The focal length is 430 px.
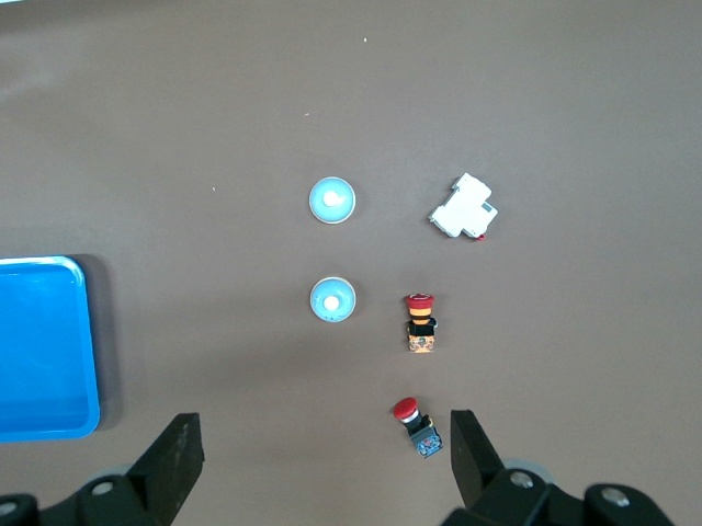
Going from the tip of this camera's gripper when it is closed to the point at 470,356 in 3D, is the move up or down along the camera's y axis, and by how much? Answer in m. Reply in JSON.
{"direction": "down", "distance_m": 0.072}

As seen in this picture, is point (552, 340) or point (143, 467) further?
point (552, 340)

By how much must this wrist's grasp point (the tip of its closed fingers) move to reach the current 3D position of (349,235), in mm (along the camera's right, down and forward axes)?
(5, -102, 435)

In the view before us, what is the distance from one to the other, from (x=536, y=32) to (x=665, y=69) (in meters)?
0.18

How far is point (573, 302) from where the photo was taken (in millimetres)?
595

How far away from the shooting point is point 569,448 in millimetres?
613

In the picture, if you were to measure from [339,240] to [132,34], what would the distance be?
407 millimetres

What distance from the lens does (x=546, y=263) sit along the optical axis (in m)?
0.59

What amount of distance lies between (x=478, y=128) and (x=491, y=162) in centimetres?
5.0

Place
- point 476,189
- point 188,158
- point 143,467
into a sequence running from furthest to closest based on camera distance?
1. point 188,158
2. point 476,189
3. point 143,467

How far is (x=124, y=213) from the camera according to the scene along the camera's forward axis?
0.60m

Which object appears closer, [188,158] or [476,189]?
[476,189]

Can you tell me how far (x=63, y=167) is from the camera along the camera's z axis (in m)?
0.60

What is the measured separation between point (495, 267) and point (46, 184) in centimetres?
65.2

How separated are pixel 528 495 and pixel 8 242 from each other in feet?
2.48

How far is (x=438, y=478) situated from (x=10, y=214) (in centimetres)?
73.5

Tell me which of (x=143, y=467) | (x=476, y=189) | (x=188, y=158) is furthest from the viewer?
(x=188, y=158)

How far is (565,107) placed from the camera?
1.883ft

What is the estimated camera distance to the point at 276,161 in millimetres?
594

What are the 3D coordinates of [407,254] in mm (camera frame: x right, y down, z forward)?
(76, -14, 598)

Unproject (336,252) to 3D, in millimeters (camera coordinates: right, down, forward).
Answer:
(-25, -17, 601)

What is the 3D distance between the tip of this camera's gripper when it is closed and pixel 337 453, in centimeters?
51.1

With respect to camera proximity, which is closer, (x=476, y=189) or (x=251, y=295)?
(x=476, y=189)

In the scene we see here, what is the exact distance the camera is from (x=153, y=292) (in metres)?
0.61

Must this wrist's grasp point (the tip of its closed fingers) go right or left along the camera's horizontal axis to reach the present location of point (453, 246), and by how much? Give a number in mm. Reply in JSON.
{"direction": "right", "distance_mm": 151}

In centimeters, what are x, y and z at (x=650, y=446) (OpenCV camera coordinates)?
(43.1, 26.4, 60.9)

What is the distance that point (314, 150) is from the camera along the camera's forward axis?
0.59 metres
